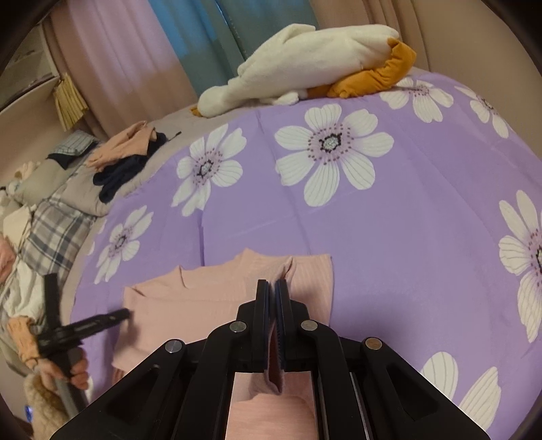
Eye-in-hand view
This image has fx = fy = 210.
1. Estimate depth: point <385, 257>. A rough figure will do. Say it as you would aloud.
Two hundred twenty-one millimetres
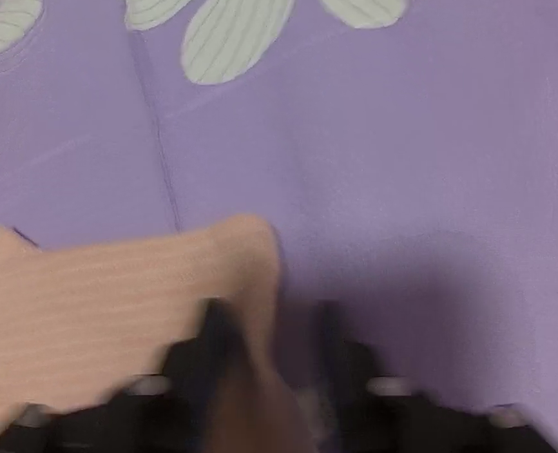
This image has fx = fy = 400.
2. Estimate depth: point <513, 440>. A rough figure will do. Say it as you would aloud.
Sixty-four millimetres
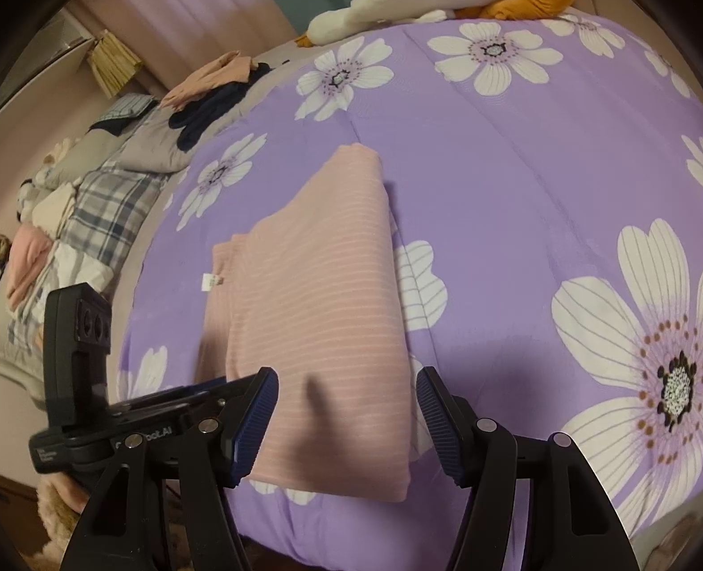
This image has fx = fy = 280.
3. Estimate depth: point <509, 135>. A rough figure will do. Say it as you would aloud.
Two hundred twenty-eight millimetres
